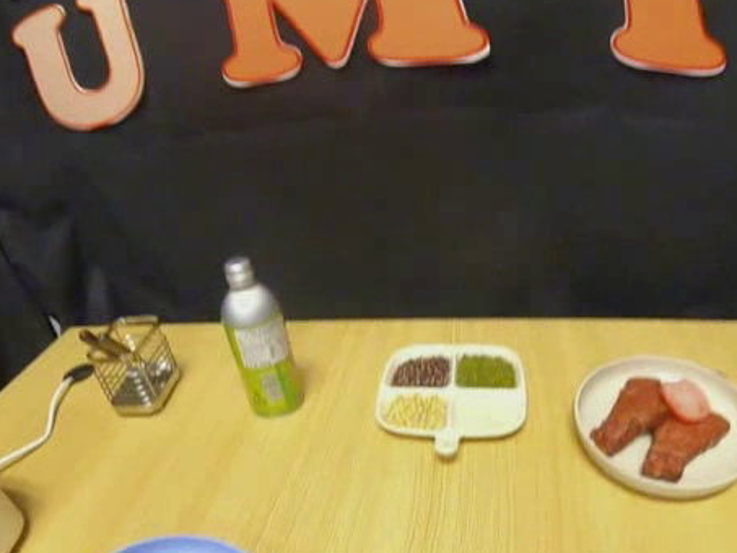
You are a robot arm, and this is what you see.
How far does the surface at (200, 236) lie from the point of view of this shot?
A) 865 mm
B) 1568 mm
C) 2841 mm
A)

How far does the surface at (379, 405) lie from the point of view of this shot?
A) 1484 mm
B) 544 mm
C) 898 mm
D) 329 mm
B)

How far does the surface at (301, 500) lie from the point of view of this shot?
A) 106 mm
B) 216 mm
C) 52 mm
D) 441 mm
D)

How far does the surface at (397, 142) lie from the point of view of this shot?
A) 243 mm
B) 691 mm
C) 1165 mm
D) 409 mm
B)

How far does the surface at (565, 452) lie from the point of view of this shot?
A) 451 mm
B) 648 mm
A)

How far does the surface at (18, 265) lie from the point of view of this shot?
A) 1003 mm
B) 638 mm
A)

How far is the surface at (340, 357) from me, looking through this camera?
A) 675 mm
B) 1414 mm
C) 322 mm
A)

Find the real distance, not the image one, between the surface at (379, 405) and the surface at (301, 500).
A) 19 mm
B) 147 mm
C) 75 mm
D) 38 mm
B)

